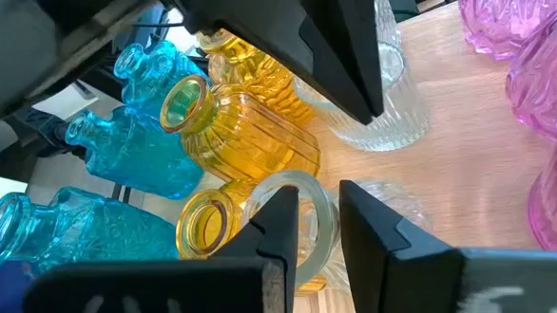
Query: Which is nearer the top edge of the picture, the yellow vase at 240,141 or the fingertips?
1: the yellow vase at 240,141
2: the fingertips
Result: 1
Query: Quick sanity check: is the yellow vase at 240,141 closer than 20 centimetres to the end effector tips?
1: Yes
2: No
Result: 1
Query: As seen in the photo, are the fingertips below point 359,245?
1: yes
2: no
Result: 2
